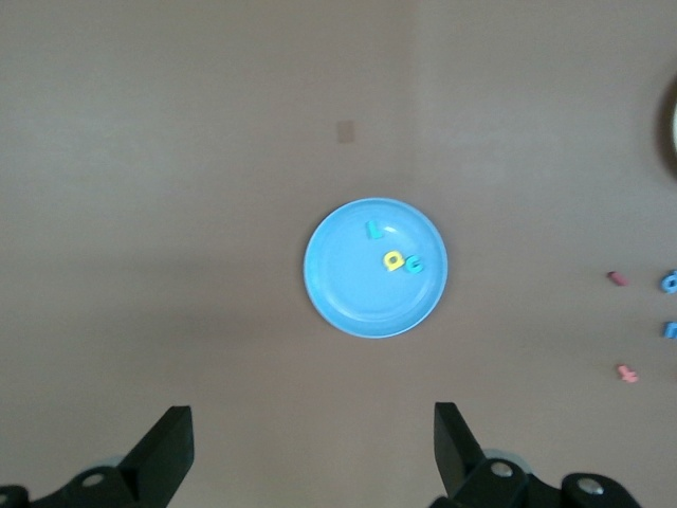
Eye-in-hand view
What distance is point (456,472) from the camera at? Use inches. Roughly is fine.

5 in

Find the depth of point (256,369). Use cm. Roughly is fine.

62 cm

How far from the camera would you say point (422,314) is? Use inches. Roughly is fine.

23 in

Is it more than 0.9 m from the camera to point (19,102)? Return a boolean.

false

